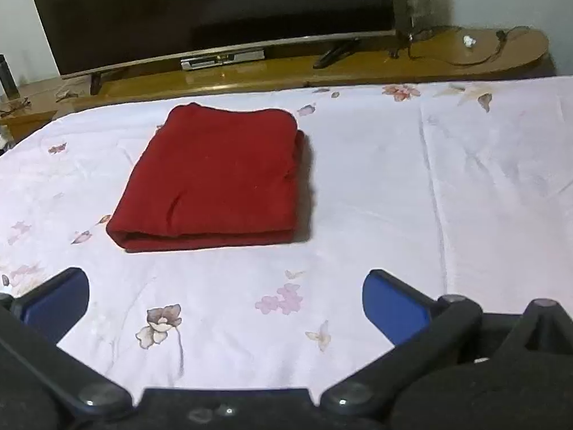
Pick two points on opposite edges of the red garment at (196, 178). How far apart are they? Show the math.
Actual span ≈ 21.2 cm
Edge pixels: (129, 176), (302, 183)
Span in pixels = √((302 − 129)² + (183 − 176)²) = 173 px
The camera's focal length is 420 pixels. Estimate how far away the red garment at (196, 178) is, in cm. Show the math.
Distance from the camera = focal length × actual span ÷ span in pixels = 420 × 21.2 ÷ 173 = 51.5 cm
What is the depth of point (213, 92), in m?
1.157
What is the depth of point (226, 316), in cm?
34.7
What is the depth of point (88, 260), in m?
0.456
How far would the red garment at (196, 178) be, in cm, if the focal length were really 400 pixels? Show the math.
Distance from the camera = focal length × actual span ÷ span in pixels = 400 × 21.2 ÷ 173 = 49.0 cm
